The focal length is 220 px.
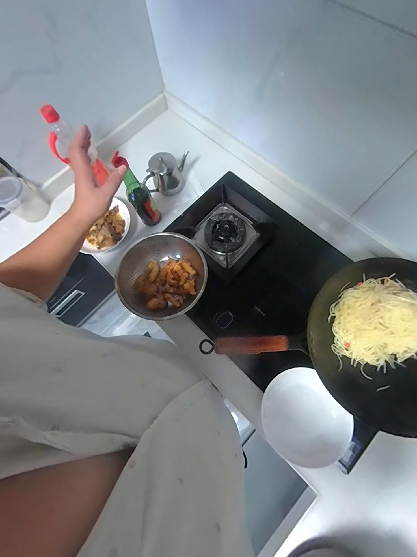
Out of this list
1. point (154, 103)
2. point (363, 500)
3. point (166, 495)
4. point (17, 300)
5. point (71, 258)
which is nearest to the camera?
point (166, 495)

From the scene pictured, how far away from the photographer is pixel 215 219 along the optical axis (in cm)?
67.4

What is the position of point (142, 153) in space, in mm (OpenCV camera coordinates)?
(-269, -514, 913)

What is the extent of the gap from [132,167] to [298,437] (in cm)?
107.1

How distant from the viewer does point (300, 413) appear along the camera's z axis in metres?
0.537

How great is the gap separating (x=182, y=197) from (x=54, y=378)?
2.184ft

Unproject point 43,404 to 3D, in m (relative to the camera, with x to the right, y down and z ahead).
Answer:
(-0.136, 0.103, 0.185)

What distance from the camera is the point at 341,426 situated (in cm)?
50.9

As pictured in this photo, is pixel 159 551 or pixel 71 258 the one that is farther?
pixel 71 258

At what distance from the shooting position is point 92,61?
0.731 m

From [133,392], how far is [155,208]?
22.26 inches

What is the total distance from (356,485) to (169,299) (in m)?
0.620

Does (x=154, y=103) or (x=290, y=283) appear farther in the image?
(x=154, y=103)

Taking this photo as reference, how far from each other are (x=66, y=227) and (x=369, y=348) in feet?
2.195

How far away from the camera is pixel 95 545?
0.147 metres

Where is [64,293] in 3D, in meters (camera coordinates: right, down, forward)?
(-0.702, 0.069, 1.092)

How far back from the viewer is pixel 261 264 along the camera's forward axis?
0.762 m

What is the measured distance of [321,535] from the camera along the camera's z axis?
0.487 metres

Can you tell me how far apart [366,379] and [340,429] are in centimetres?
12.8

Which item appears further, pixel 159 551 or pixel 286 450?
pixel 286 450

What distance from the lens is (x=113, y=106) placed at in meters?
0.889

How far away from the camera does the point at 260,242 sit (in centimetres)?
66.0

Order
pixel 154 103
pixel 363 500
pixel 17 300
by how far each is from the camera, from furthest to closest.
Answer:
1. pixel 154 103
2. pixel 363 500
3. pixel 17 300
